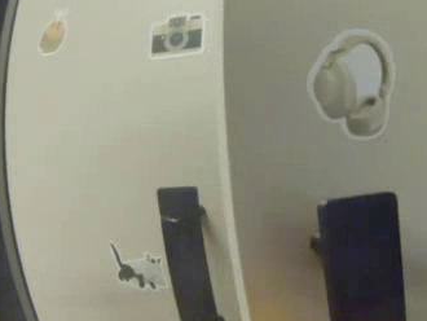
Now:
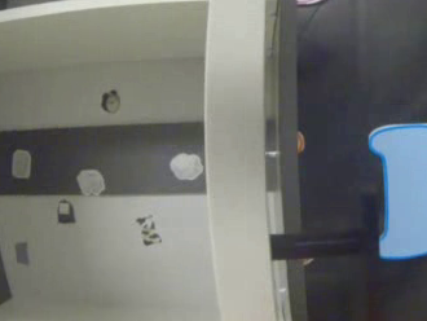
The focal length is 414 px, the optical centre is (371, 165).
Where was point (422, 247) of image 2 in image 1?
out of view
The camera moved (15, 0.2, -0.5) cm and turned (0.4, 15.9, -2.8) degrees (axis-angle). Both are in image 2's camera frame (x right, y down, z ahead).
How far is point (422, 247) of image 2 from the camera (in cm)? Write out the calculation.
Match in image 1: out of view, so can't triangulate
Estimated depth ≈ 78.9 cm
